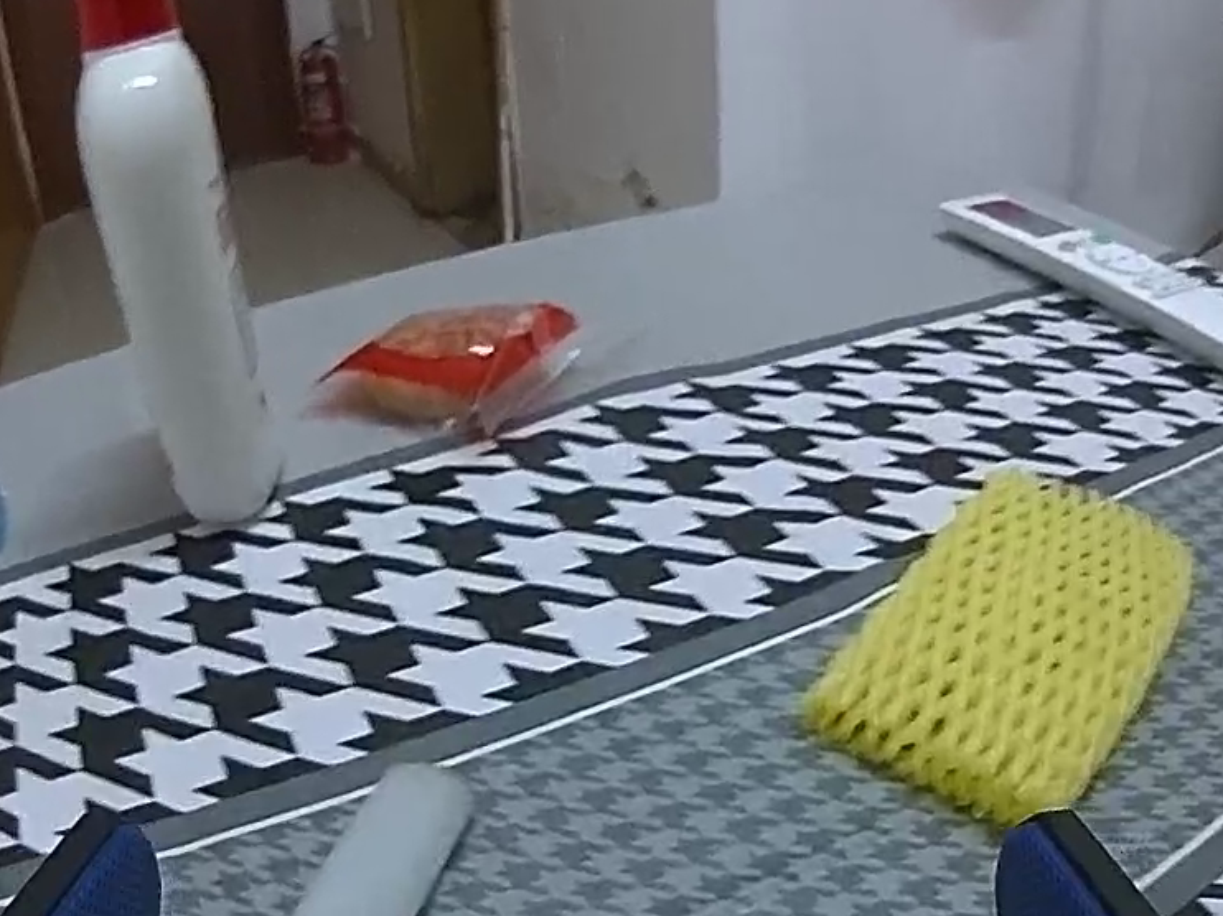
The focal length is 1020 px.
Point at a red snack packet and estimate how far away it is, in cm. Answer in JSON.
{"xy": [450, 356], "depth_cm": 33.6}
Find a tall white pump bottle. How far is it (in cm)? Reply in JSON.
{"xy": [162, 266], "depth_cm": 25.3}
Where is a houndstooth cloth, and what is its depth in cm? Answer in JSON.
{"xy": [567, 564], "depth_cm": 27.9}
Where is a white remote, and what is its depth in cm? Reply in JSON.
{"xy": [1128, 274], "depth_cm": 38.5}
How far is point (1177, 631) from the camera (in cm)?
23.7
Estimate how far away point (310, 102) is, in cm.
332.2
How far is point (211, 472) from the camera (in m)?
0.290
